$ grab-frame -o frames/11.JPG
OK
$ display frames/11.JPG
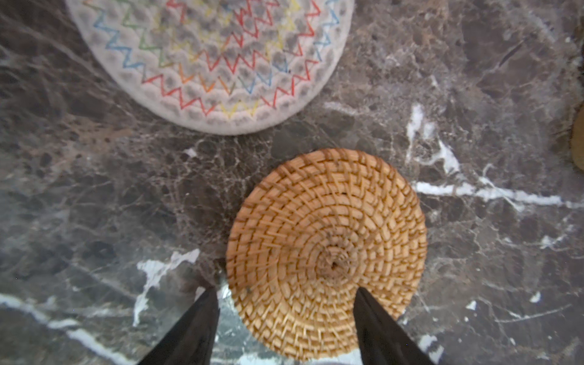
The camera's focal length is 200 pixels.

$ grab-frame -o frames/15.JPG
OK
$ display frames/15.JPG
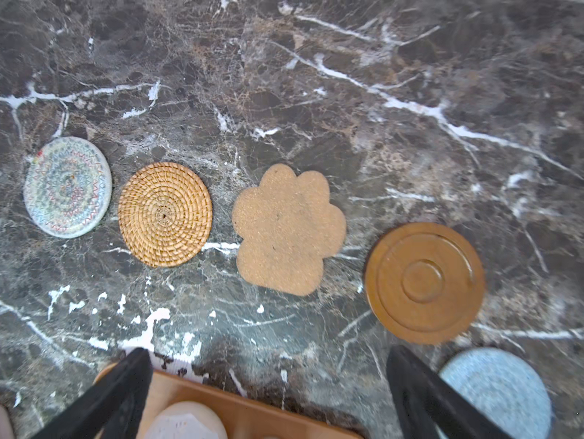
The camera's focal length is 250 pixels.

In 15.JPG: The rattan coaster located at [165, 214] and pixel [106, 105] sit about 13.8 cm from each other.
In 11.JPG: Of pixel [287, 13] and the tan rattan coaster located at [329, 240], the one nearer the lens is pixel [287, 13].
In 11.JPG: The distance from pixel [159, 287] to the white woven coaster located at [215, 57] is 9.9 cm.
